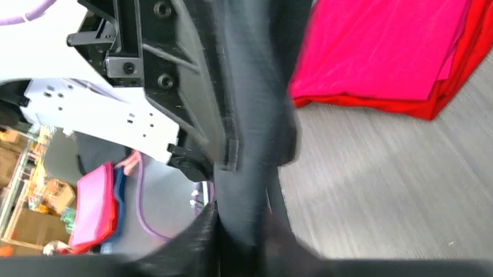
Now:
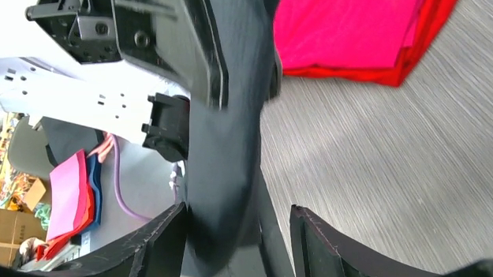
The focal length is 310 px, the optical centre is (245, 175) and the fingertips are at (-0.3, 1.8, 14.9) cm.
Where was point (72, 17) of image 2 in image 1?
[107, 46]
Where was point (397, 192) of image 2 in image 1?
[425, 231]
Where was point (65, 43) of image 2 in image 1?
[100, 67]
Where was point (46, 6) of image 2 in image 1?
[85, 34]
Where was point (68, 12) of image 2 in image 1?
[104, 40]
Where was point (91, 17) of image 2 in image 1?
[120, 57]
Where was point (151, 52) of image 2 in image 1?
[174, 94]
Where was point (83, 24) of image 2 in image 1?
[112, 63]
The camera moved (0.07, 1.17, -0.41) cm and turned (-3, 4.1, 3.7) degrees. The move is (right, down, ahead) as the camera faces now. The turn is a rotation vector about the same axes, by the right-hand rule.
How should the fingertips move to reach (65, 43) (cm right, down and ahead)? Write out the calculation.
Same point in image 1: (100, 67)
Lens distortion: small, but the parallax is too slight for a reliable depth
Depth by eye ≈ 25.8 cm
Right of the camera ≈ -15.3 cm
Down from the camera ≈ -11.2 cm
From the fingertips = (right, down, depth) − fingertips = (-15.3, -11.2, 25.8) − (-0.3, 1.8, 14.9) = (-15.0, -13.0, 10.9) cm
Between the fingers? no
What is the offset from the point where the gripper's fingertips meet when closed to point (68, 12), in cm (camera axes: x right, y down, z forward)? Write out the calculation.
Same point in image 1: (104, 40)
Lens distortion: small, but the parallax is too slight for a reliable depth
Depth by eye ≈ 22.9 cm
Right of the camera ≈ -13.3 cm
Down from the camera ≈ -12.2 cm
From the fingertips = (right, down, depth) − fingertips = (-13.3, -12.2, 22.9) − (-0.3, 1.8, 14.9) = (-13.0, -14.0, 8.0) cm
Between the fingers? no
